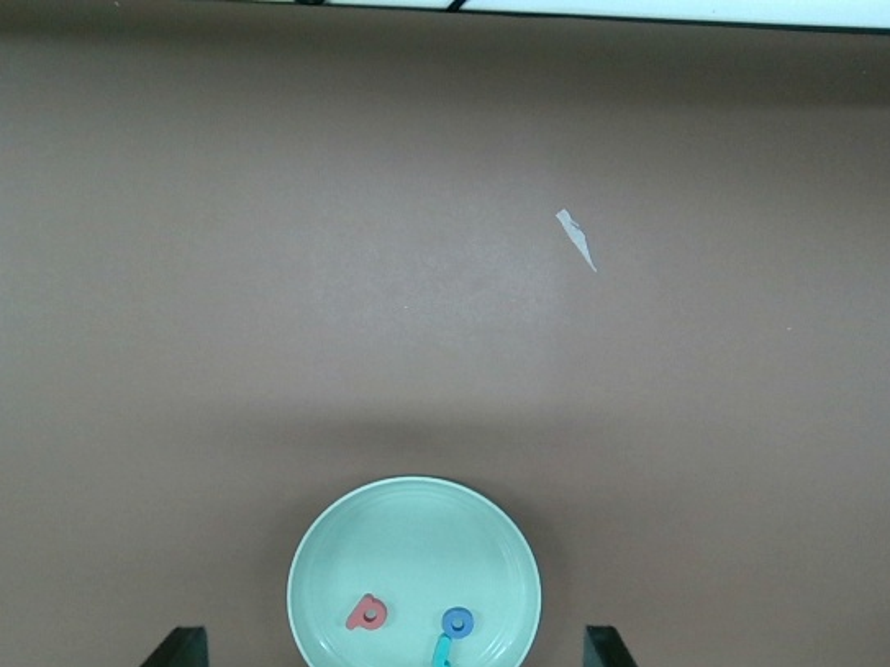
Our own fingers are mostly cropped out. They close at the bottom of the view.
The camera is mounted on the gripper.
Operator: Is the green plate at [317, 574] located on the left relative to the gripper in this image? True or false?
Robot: True
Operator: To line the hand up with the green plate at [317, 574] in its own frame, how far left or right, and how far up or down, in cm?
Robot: 8.6 cm to the left, 10.6 cm down
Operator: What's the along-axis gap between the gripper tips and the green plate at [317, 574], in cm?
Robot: Around 33.3 cm
